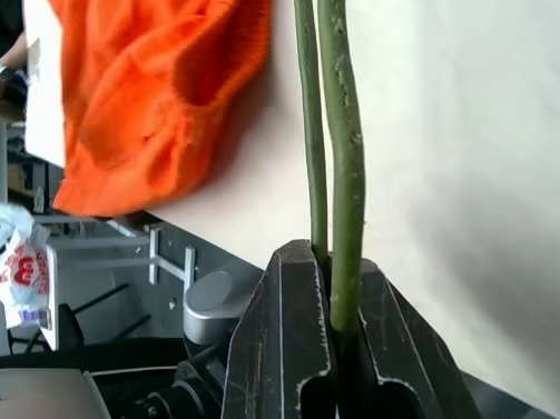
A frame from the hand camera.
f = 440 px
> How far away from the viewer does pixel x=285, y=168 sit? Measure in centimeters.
around 17.4cm
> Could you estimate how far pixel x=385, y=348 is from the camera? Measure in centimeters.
around 6.1cm
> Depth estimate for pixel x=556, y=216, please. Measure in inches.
around 3.9in
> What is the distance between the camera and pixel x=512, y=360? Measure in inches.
around 4.2in
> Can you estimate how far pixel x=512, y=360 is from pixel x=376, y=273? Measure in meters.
around 0.058m
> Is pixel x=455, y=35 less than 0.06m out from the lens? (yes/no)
no
